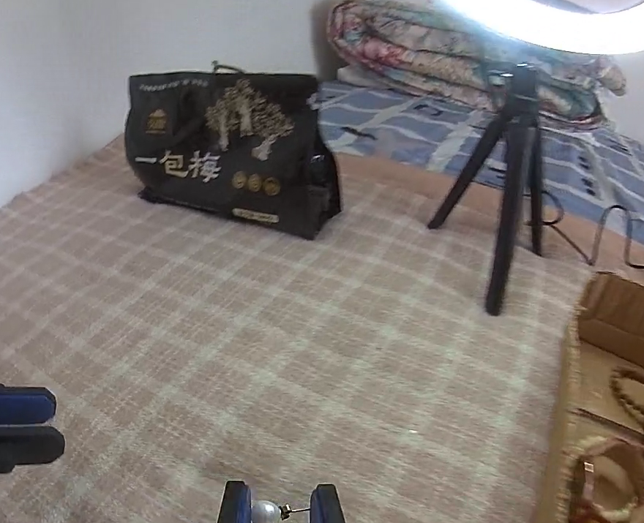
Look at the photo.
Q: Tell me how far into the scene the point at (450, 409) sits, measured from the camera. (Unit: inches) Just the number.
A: 10.0
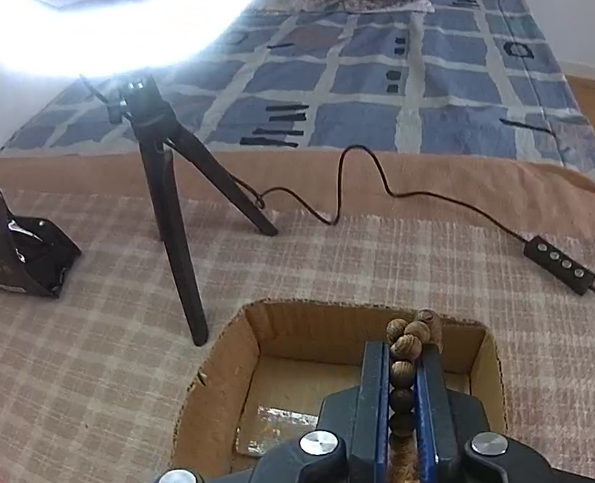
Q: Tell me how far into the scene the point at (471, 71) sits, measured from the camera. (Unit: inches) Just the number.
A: 27.1
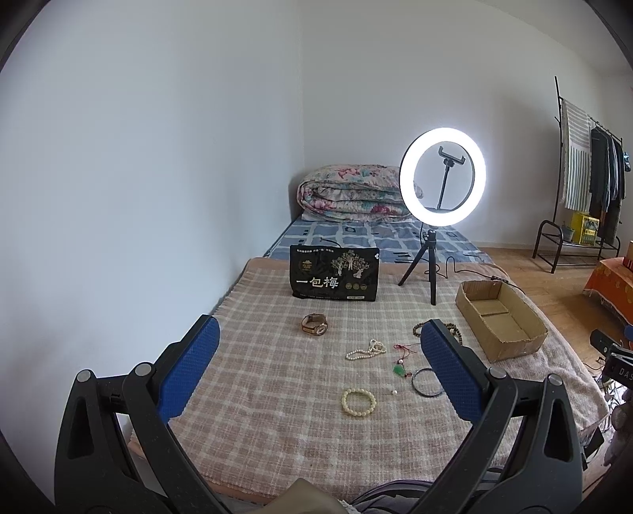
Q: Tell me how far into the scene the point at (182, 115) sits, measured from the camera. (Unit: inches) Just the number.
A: 16.6
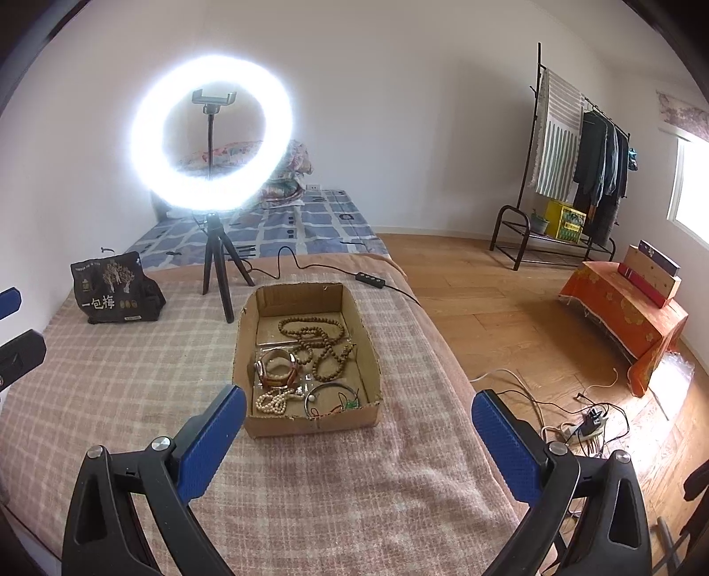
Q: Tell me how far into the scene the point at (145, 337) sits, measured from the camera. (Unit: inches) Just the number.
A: 16.0
